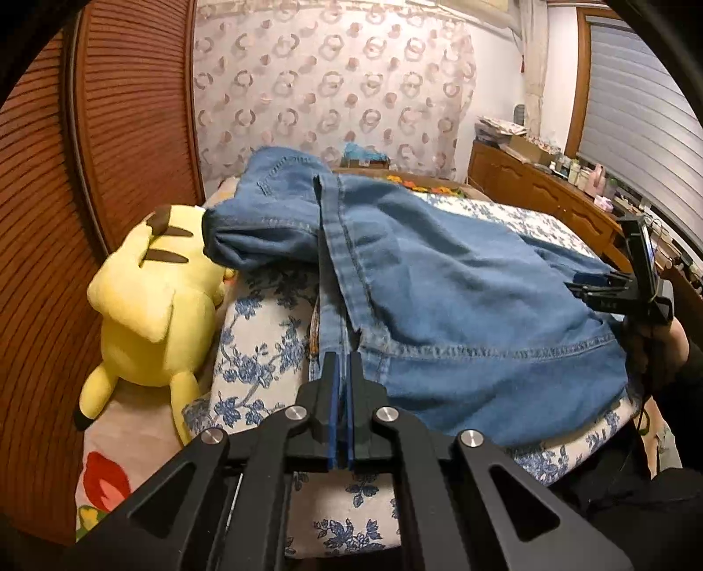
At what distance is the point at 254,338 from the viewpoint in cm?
20.9

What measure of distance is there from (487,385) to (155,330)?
387mm

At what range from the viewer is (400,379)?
150mm

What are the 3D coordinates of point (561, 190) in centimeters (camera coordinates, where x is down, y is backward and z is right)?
(-62.6, -115.4, 130.5)

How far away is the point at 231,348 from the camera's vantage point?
19.9cm

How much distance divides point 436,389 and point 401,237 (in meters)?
0.137

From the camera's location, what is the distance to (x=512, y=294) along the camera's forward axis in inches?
8.11

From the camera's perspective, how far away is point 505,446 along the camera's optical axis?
0.132m

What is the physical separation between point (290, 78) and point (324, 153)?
67.5 centimetres

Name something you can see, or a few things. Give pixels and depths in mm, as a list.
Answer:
- denim pants (462, 299): 199 mm
- yellow plush toy (154, 307): 322 mm

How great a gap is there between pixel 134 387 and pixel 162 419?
0.094m

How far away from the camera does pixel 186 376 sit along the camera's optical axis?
369 mm

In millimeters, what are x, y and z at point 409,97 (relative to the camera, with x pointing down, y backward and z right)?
(-1510, -1644, 497)

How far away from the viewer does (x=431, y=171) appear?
2.062 m

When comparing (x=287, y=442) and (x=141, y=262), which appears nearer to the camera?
(x=287, y=442)

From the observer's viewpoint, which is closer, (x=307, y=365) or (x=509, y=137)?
(x=307, y=365)

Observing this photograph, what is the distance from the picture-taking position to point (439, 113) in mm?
1720

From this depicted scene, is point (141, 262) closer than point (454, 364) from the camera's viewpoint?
No
